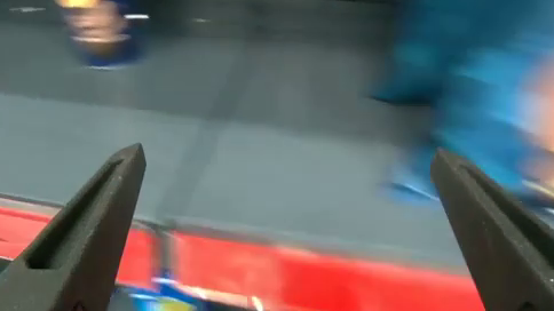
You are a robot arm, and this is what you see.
Question: How far away from the viewer does point column 354, row 45 sit?
Answer: 44.7 centimeters

Question: In this image, which is closer: point column 388, row 138 or point column 511, row 17?
Answer: point column 511, row 17

Question: What distance separates point column 356, row 137 from the camera?
Answer: 32.3 centimeters

